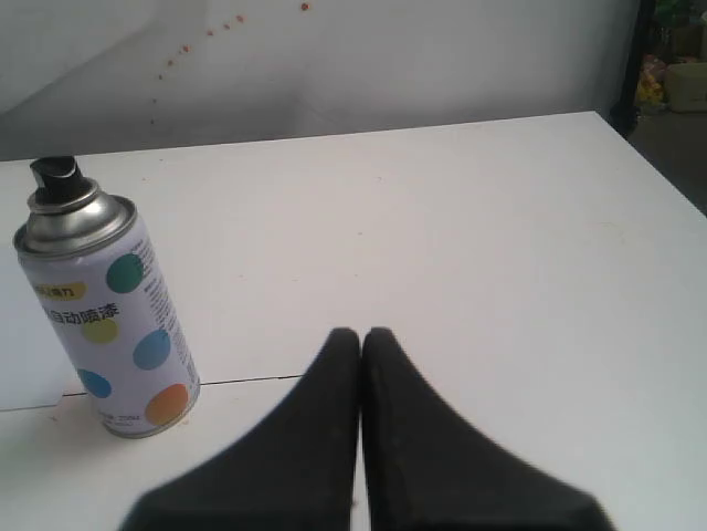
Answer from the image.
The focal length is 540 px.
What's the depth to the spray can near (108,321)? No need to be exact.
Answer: 28cm
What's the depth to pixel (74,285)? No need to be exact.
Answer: 26cm
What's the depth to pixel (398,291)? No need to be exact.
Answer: 43cm
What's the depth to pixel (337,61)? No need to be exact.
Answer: 73cm
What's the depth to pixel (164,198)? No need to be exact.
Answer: 59cm
